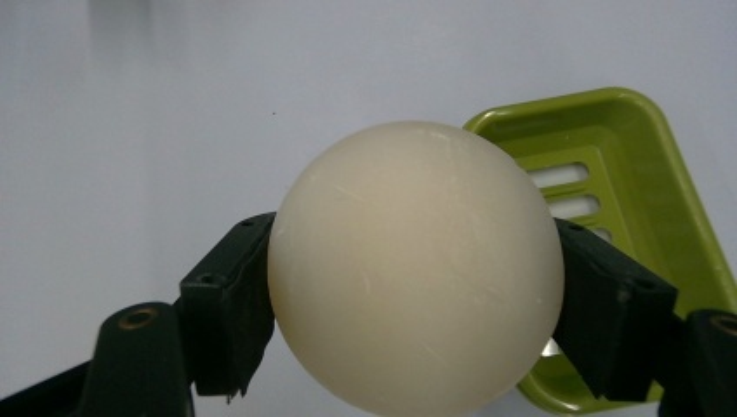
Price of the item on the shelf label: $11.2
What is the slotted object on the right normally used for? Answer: It looks like a soap dish, which holds a bar of soap and lets water drain away through its slots.
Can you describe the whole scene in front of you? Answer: My black gripper is holding a smooth, round, cream-coloured object that looks like soap. Behind it, on the right, is a green tray with slots in its base. Both are seen against a plain, pale surface.
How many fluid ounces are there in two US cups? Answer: 16 fluid ounces
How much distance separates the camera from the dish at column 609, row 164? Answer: About 18.8 cm.
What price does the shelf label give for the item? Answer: The shelf label gives a price of $11.2.
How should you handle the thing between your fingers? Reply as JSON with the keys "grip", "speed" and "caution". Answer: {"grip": "firm but gentle, on opposite sides", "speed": "slow", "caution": "its smooth, curved surface could slip or roll away"}
